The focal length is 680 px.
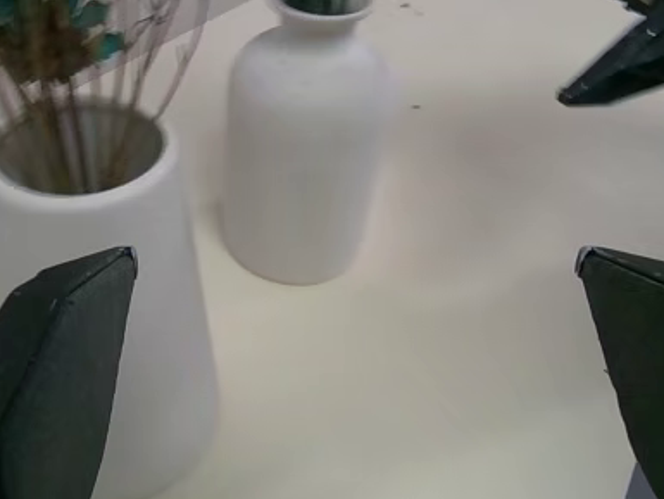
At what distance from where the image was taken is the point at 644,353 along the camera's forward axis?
0.296 feet

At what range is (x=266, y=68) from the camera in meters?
0.285

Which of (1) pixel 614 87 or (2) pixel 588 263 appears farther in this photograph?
(1) pixel 614 87

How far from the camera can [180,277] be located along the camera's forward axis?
222 millimetres

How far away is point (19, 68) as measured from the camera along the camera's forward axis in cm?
18.2

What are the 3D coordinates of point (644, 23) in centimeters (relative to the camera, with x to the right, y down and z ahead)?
(8.7, -6.3, 19.0)

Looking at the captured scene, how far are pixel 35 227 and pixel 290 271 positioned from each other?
0.577 ft

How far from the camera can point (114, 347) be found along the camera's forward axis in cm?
9.6

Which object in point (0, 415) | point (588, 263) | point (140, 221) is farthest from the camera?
point (140, 221)

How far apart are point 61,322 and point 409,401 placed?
248 mm

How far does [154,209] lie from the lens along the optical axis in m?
0.194

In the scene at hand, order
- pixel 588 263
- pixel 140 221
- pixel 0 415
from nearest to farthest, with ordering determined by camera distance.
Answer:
pixel 0 415, pixel 588 263, pixel 140 221

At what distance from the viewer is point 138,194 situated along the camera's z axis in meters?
0.186

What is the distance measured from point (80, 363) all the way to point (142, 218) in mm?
118

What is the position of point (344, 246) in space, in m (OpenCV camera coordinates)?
(0.006, -0.002, 0.347)

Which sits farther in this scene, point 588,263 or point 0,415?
point 588,263

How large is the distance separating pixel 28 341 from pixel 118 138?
0.492 feet

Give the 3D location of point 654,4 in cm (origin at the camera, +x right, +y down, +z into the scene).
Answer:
(10.9, -8.3, 23.1)

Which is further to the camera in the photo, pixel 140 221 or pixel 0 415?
pixel 140 221

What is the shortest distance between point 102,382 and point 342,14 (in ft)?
0.757

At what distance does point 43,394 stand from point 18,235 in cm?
12.6

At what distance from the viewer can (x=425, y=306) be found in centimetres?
34.8

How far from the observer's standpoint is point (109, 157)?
211mm
